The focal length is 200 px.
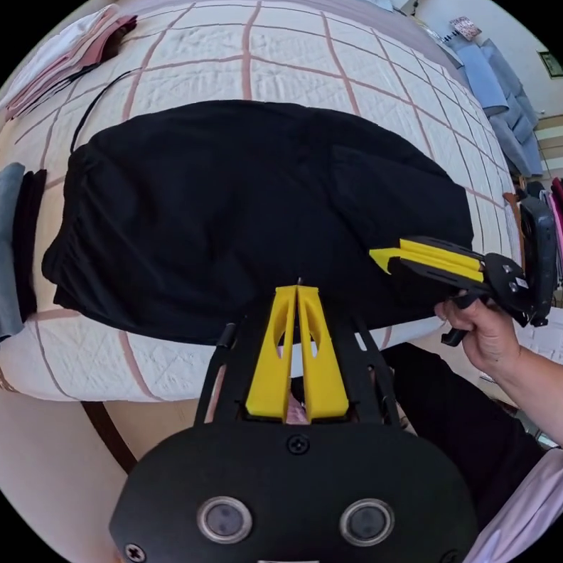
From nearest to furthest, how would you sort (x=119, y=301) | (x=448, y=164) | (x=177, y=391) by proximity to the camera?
(x=119, y=301), (x=177, y=391), (x=448, y=164)

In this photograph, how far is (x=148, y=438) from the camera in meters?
0.783

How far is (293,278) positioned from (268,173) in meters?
0.126

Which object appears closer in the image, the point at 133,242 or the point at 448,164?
the point at 133,242

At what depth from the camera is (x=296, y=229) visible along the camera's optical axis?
0.747 feet

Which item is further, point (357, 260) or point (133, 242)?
point (357, 260)

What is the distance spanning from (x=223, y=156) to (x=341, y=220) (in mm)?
162

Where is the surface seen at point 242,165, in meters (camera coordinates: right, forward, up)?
(-0.045, 0.205, 0.132)

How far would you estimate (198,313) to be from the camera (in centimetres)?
20.7

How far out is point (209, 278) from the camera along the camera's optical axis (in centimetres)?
20.6

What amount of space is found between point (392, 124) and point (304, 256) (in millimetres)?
346

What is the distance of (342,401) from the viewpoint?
6.0 centimetres

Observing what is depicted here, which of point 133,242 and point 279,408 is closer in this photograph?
point 279,408

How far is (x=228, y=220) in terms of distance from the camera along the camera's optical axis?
0.207 metres

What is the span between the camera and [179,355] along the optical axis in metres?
0.220

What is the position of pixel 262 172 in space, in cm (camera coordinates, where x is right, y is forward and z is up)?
(-2.2, 21.1, 12.5)

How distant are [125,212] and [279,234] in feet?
0.577

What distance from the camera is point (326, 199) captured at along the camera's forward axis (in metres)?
0.232

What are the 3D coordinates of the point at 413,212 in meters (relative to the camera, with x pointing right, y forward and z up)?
(0.213, 0.272, 0.116)

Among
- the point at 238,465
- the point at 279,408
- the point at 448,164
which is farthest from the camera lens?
the point at 448,164

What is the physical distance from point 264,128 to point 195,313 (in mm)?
235

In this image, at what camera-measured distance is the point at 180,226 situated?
19.3 centimetres

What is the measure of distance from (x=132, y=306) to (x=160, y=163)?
0.526ft
